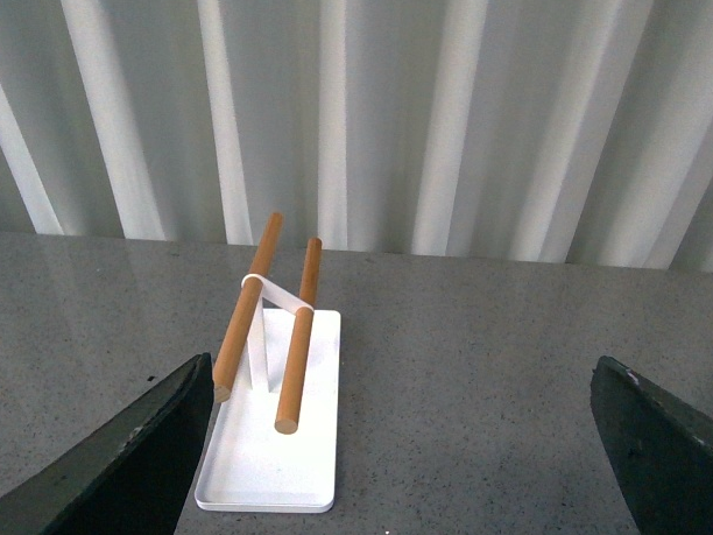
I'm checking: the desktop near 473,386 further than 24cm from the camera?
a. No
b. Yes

b.

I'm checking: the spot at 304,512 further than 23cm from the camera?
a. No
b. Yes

b.

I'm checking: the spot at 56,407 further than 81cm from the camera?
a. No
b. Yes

a.

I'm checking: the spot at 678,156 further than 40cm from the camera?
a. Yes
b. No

a.

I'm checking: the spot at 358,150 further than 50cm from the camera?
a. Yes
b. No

a.

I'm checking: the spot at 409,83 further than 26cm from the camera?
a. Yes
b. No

a.

